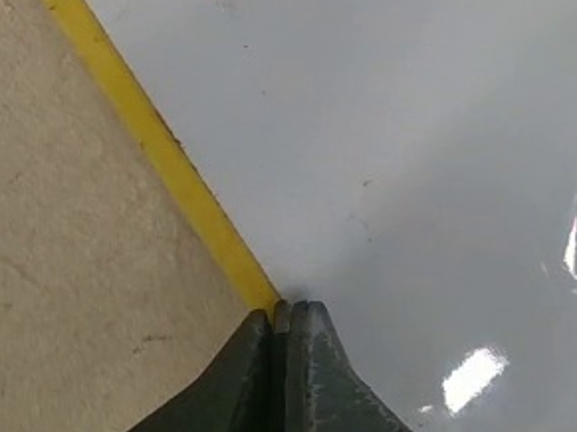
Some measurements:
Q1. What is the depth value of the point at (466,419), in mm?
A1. 159

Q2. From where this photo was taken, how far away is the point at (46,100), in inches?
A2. 5.8

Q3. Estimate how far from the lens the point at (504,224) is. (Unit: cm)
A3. 14.9

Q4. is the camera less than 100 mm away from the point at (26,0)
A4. no

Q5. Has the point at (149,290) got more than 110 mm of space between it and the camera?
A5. yes

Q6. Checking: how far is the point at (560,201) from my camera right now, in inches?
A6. 5.8

